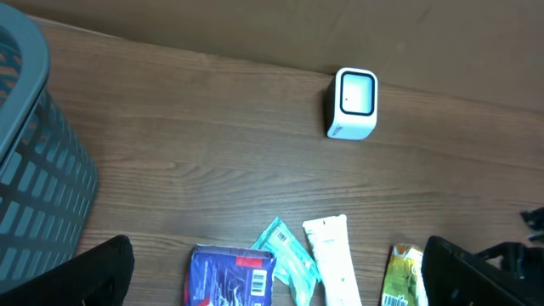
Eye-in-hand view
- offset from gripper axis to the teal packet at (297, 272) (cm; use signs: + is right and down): [+3.9, +28.6]
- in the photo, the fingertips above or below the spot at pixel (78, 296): above
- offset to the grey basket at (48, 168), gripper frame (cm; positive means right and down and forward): [-22.9, +6.4, +17.2]
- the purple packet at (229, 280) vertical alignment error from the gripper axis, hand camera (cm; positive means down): +25.0
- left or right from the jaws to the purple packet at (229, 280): left
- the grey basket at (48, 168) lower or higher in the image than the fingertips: higher
